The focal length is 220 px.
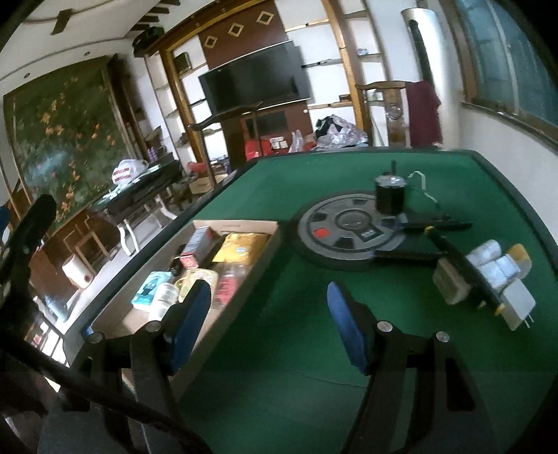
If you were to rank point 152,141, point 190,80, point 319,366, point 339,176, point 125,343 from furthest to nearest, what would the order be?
point 152,141
point 190,80
point 339,176
point 319,366
point 125,343

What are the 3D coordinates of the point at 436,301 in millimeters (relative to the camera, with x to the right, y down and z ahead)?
(188, 79, 177)

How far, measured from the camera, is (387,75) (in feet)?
4.567

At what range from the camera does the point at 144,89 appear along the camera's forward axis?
238.1 cm

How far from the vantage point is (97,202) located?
153.8cm

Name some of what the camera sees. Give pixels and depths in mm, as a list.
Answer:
- shallow cardboard box (268, 253): 305 mm
- green table (314, 384): 157 mm
- yellow pouch (242, 248): 310 mm
- black cup (390, 196): 306 mm
- white bottle (163, 297): 252 mm

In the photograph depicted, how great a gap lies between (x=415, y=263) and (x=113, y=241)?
2.984 metres

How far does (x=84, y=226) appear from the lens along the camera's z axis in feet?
6.260

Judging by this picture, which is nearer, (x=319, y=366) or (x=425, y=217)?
(x=319, y=366)

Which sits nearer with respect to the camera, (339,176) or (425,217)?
(425,217)

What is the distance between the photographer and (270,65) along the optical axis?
1.691 m

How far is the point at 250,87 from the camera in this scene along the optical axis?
1918 millimetres

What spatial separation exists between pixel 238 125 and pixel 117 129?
257.9cm

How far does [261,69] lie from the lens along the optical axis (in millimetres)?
1751

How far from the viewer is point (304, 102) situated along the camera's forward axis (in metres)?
1.899

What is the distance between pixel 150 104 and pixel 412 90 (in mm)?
3328

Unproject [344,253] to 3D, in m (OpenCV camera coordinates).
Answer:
(0.106, 0.032, 0.287)

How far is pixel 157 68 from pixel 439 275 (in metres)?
3.463
